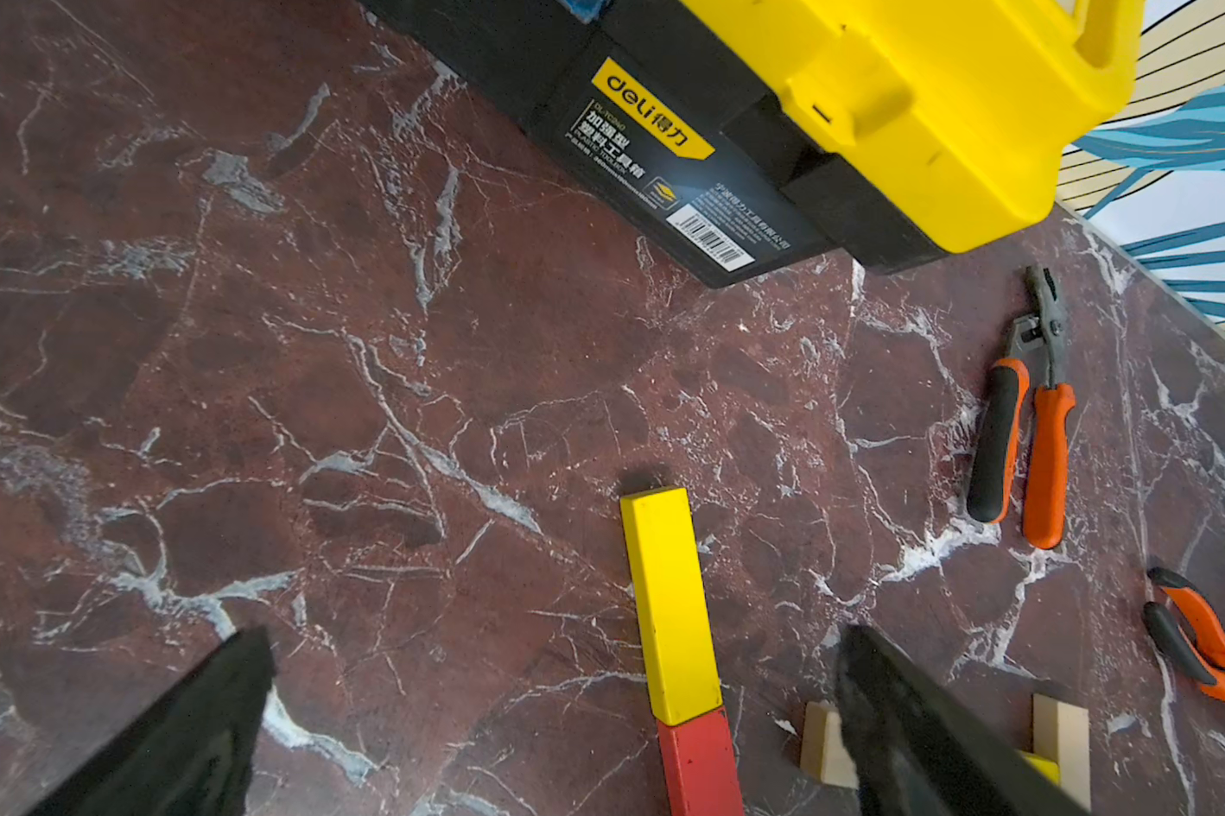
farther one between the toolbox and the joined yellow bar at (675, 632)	The joined yellow bar
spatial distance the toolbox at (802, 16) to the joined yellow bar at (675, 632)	23.1 centimetres
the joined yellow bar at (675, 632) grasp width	3.3 centimetres
